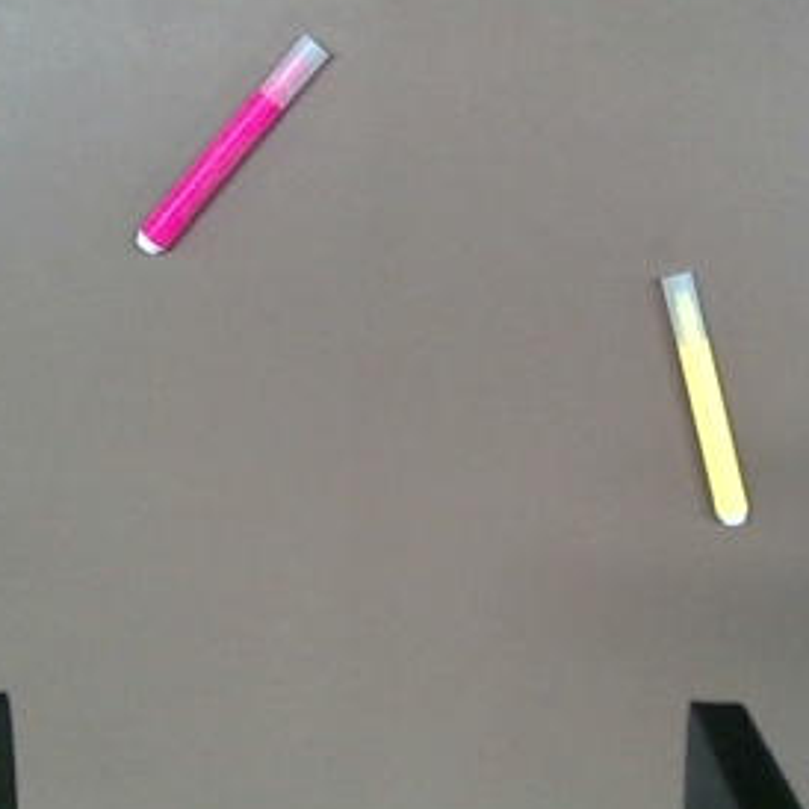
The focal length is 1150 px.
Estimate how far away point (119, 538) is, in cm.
59.7
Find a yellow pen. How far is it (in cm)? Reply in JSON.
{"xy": [683, 299], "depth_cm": 57.5}
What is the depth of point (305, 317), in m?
0.582
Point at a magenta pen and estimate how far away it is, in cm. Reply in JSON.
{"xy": [264, 107], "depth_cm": 56.2}
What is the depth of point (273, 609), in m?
0.600
